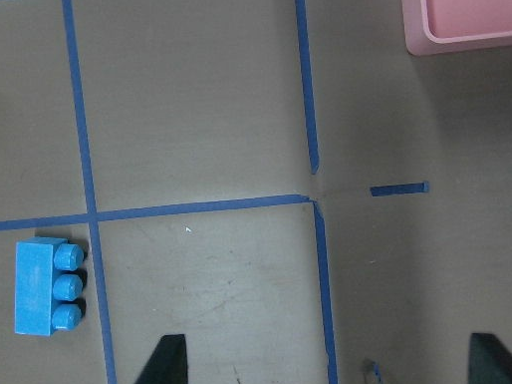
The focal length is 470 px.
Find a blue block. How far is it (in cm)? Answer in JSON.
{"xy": [46, 290], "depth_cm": 47.6}
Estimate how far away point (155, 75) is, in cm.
48.6
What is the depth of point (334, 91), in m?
0.485
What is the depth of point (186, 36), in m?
0.481
